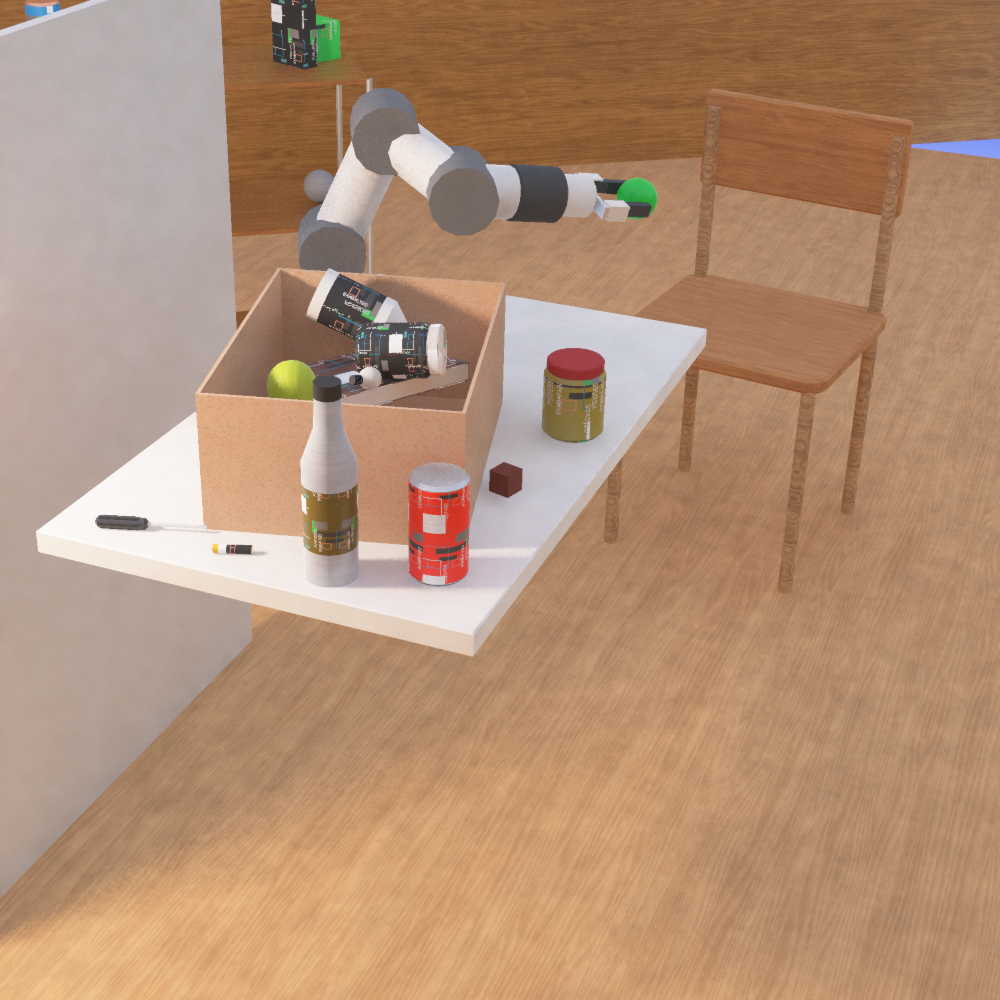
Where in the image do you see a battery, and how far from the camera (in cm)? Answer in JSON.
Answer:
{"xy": [232, 549], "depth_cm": 188.9}

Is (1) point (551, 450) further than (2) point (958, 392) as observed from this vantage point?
No

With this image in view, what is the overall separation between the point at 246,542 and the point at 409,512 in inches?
8.45

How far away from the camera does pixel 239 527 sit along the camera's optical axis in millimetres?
1937

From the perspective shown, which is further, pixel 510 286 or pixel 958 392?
pixel 510 286

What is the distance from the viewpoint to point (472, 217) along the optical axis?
217.4 cm

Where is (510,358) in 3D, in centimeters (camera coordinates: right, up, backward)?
(1.5, 20.0, -239.9)

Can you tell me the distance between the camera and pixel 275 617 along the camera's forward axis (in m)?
3.206

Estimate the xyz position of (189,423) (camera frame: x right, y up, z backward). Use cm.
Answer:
(-40.0, 9.9, -218.7)

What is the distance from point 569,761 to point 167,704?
68.8 centimetres

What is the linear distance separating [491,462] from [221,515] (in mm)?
361

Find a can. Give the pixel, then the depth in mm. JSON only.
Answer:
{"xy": [438, 523], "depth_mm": 1804}

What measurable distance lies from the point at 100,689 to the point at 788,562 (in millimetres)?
1360

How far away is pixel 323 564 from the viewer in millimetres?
1823

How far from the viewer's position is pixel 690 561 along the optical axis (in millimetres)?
3434

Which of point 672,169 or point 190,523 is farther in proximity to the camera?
point 672,169

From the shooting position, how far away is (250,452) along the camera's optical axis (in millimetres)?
1890

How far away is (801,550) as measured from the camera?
348.5cm

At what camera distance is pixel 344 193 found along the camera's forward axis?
7.383 feet
